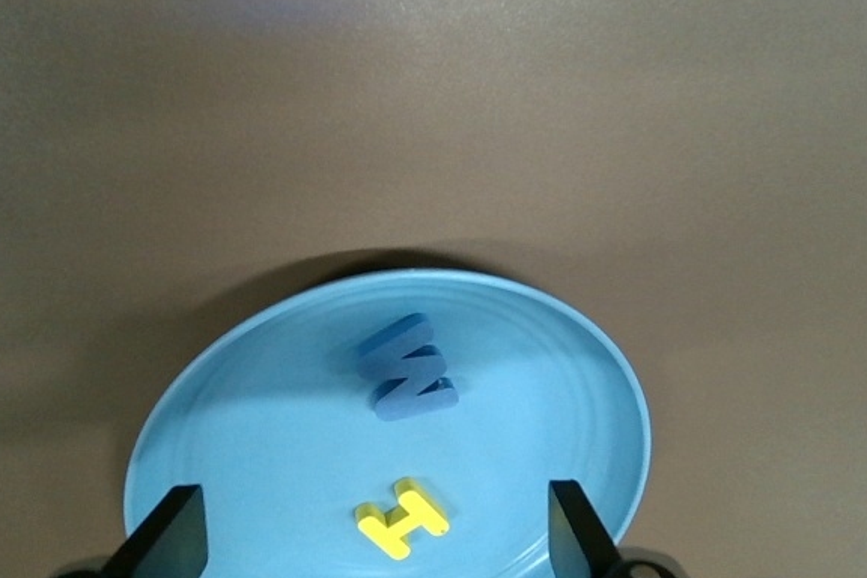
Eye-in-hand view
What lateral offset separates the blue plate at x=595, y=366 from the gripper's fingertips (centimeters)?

8 to the right

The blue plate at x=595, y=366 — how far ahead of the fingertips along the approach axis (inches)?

2

